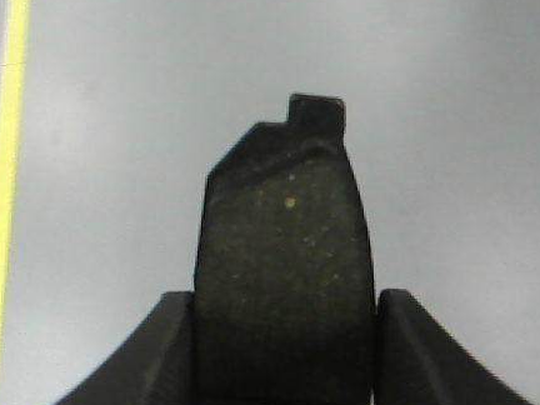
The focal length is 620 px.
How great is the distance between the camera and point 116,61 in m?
1.583

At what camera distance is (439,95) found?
144.6 centimetres

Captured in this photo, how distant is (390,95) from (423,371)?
1.419 m

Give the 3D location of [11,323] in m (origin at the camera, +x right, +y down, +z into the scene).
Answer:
(-0.498, 0.233, 1.222)

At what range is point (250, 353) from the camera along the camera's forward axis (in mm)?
116

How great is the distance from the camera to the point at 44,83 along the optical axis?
5.131ft

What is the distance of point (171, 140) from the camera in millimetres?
1430

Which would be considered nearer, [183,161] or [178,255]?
[178,255]

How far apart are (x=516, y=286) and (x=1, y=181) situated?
111.9cm

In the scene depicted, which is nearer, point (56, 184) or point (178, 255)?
point (178, 255)

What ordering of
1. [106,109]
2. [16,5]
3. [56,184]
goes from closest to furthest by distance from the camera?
[56,184] < [106,109] < [16,5]

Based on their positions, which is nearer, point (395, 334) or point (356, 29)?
point (395, 334)

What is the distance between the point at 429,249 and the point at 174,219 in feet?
1.748

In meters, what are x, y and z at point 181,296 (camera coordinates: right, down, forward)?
(-0.016, 0.017, 0.114)

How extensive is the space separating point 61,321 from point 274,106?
66.3 centimetres

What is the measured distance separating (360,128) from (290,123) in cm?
129.4

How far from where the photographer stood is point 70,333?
1.199 m

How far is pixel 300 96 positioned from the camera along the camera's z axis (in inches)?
6.20

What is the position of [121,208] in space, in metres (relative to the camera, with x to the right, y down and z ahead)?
(-0.319, 0.012, 1.343)

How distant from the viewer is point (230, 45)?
158.4 centimetres

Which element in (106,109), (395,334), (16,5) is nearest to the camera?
(395,334)

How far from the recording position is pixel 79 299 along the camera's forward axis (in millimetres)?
1238

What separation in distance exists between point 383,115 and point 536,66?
1.327 feet
